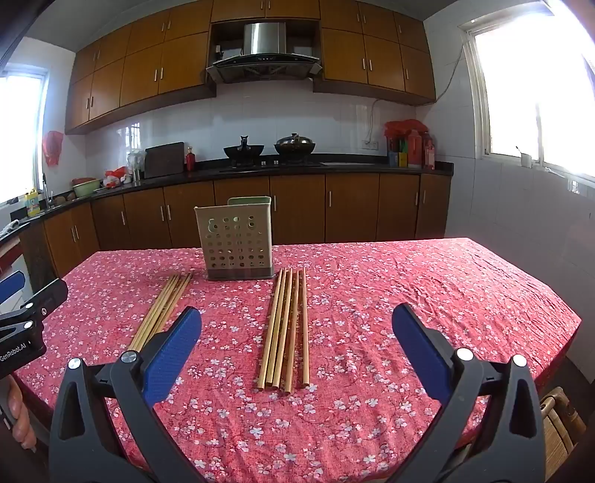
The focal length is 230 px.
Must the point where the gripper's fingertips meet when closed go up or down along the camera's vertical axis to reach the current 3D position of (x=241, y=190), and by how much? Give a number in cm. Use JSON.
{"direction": "up", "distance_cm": 37.1}

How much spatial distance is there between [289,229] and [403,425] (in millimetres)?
1475

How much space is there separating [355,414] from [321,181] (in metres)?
1.453

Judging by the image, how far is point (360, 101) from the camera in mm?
1834

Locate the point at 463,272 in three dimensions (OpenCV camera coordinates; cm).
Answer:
(36.9, 6.8, 40.8)

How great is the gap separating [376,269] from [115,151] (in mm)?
2527

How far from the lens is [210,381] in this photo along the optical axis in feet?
0.662

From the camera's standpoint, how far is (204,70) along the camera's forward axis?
4.152ft

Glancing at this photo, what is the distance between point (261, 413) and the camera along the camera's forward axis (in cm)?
17.2

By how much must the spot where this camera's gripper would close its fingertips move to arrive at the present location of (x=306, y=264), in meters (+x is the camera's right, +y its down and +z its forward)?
(0.017, 0.010, 0.342)

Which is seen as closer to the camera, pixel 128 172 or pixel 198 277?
pixel 198 277

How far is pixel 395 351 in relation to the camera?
238 mm

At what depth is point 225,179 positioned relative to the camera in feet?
4.618

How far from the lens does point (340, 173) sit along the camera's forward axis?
1499 mm

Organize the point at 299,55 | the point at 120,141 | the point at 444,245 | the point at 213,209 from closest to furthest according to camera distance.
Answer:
the point at 213,209
the point at 444,245
the point at 299,55
the point at 120,141

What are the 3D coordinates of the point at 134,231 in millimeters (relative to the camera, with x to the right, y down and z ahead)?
(-1232, -75, 1417)

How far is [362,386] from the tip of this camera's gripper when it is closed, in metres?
0.150

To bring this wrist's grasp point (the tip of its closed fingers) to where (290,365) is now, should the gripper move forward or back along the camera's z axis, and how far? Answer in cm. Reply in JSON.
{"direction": "forward", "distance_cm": 9.8}

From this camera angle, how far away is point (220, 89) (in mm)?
1642

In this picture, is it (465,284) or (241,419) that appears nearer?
(241,419)

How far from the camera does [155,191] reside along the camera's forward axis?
53.16 inches

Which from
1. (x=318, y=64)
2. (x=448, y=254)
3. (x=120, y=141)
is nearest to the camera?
(x=448, y=254)

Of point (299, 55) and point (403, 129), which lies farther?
point (403, 129)

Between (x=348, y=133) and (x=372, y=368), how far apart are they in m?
2.093

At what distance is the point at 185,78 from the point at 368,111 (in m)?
1.645

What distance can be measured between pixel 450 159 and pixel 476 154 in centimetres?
31.2

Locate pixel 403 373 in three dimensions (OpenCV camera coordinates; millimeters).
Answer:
(119, 148, 207)
